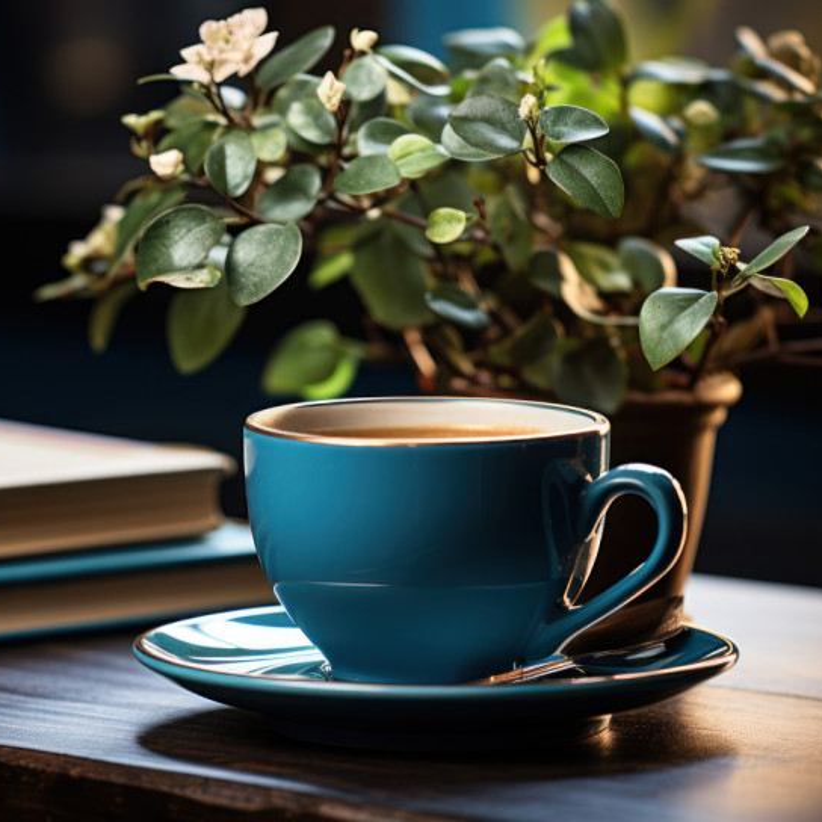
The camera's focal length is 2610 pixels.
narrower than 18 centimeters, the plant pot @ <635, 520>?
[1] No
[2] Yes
[2]
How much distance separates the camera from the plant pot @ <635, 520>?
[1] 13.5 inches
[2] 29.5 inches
[2]
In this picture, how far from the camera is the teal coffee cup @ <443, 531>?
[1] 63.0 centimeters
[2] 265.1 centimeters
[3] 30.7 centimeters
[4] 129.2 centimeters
[1]
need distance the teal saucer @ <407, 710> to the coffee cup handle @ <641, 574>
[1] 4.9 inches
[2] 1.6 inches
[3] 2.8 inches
[3]
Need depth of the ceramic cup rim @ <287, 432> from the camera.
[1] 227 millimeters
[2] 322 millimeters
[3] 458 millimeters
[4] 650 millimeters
[4]
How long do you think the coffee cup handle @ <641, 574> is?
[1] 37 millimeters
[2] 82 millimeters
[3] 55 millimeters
[3]
